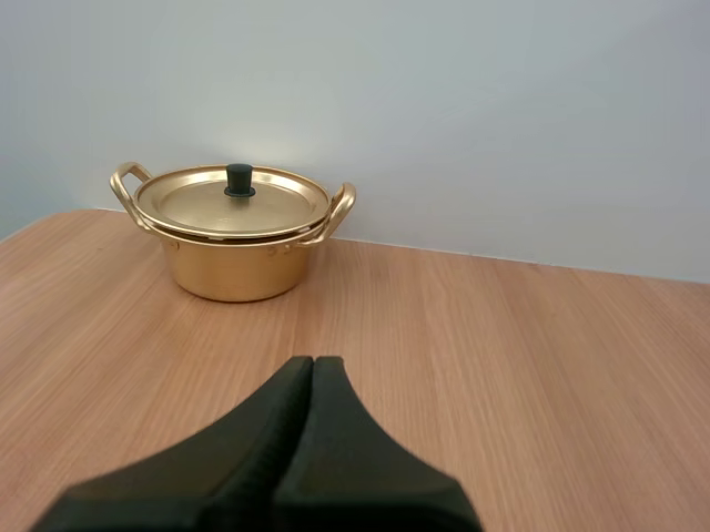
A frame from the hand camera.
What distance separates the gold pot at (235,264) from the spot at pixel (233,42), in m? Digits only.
0.221
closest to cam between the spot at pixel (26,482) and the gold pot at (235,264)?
spot at pixel (26,482)
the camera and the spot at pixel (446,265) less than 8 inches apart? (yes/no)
No
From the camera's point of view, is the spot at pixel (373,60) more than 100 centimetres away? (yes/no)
No
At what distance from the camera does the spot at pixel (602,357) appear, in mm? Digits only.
366
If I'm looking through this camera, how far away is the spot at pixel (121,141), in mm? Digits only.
462
